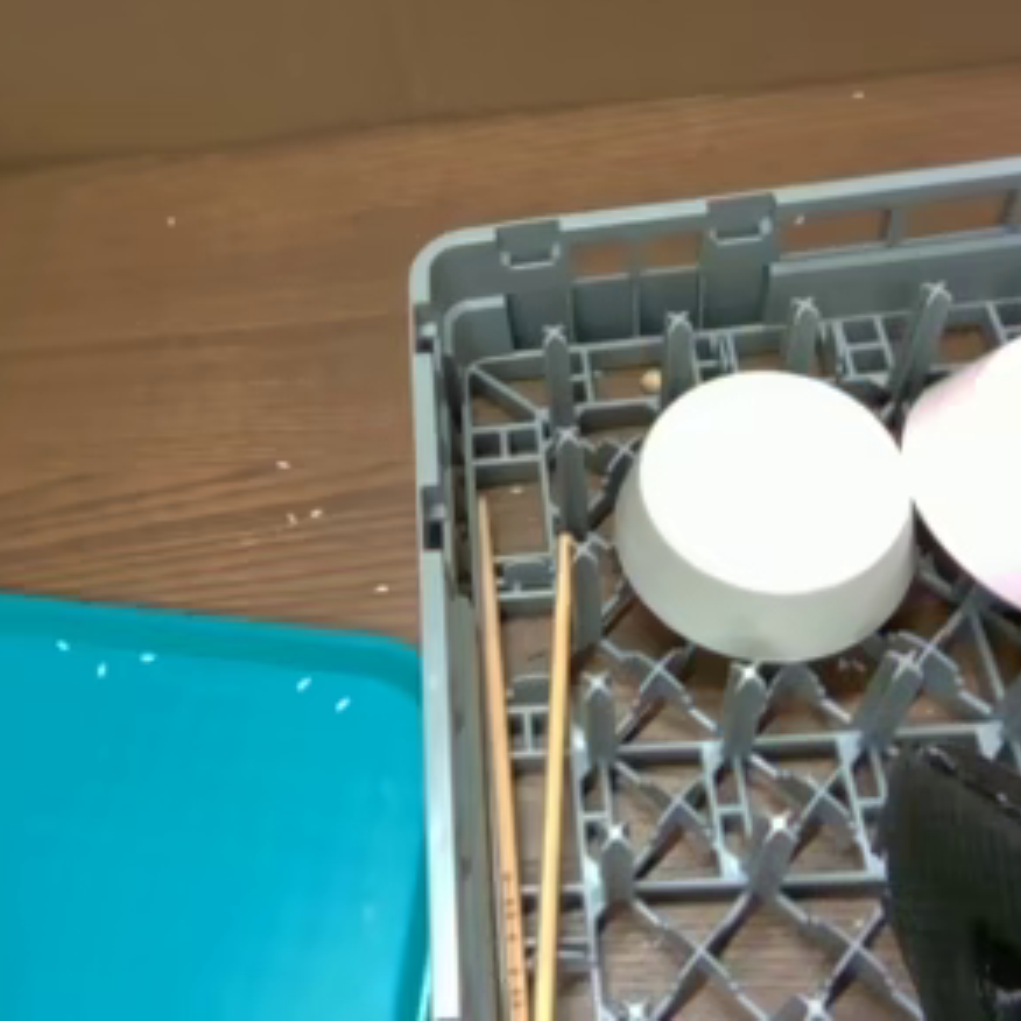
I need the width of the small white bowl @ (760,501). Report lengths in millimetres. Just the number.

108

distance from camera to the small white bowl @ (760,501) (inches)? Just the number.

16.8

